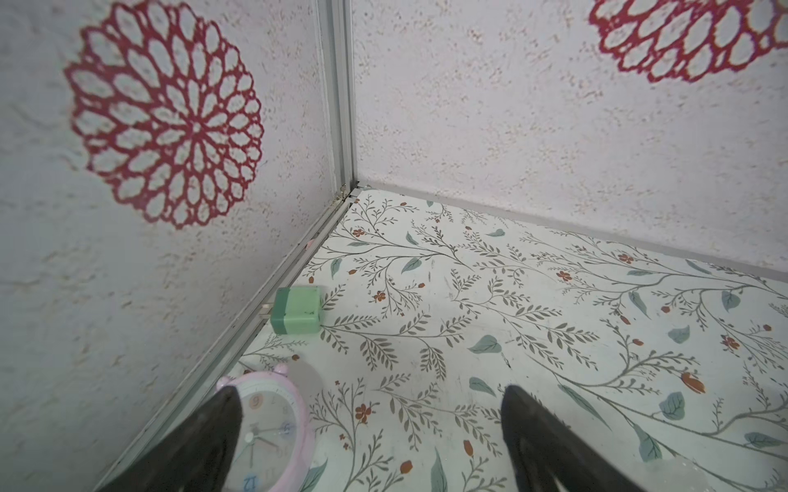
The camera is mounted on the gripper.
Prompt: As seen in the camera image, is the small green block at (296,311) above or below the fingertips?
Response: The small green block at (296,311) appears above the fingertips in the camera image.

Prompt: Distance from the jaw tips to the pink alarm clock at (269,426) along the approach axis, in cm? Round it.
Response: 6cm.

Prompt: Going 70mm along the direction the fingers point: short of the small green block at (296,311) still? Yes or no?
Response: Yes

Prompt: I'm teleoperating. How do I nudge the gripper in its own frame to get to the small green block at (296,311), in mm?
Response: The gripper should go 76mm left, 88mm down and 149mm forward.

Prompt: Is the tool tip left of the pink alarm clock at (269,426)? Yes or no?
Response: No

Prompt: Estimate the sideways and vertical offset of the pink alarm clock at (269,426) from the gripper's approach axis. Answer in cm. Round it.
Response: The alignment correction needed for the pink alarm clock at (269,426) in the gripper frame is 8cm left and 11cm down.

